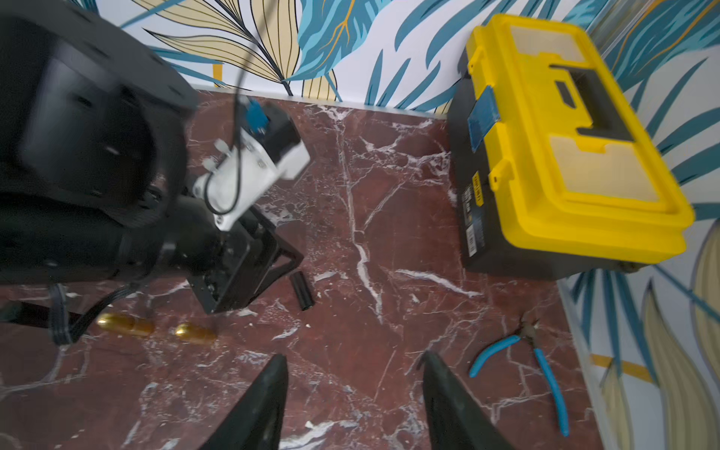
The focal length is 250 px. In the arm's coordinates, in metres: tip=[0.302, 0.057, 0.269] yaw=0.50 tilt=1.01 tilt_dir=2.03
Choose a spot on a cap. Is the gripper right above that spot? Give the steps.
Cap: pixel (303, 291)
Where the gripper would land: (338, 380)
Gap right in the image ≈ -0.054 m
Gap up in the image ≈ 0.100 m
Image right, in the arm's axes = (cos(yaw), sin(yaw)) = (cos(0.50), sin(0.50)) = (0.878, 0.479)
Image up, in the arm's axes = (-sin(yaw), cos(yaw)) = (-0.479, 0.878)
Move = gap right × image right + gap up × image up = -0.054 × (0.878, 0.479) + 0.100 × (-0.479, 0.878) = (-0.095, 0.062) m
Target = tip + move = (0.302, 0.057) + (-0.095, 0.062) = (0.207, 0.119) m
Distance to move = √((-0.095)² + 0.062²) = 0.113 m
Lined up (within 0.02 m)? 0.113 ≥ 0.02, so no
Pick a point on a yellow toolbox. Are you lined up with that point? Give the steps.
Yellow toolbox: pixel (565, 148)
Where the gripper would land: (338, 380)
Gap right in the image ≈ 0.227 m
Gap up in the image ≈ 0.199 m
Image right, in the arm's axes = (cos(yaw), sin(yaw)) = (cos(0.50), sin(0.50)) = (0.878, 0.479)
Image up, in the arm's axes = (-sin(yaw), cos(yaw)) = (-0.479, 0.878)
Move = gap right × image right + gap up × image up = 0.227 × (0.878, 0.479) + 0.199 × (-0.479, 0.878) = (0.104, 0.283) m
Target = tip + move = (0.302, 0.057) + (0.104, 0.283) = (0.406, 0.340) m
Distance to move = √(0.104² + 0.283²) = 0.302 m
Lined up (within 0.02 m)? 0.302 ≥ 0.02, so no
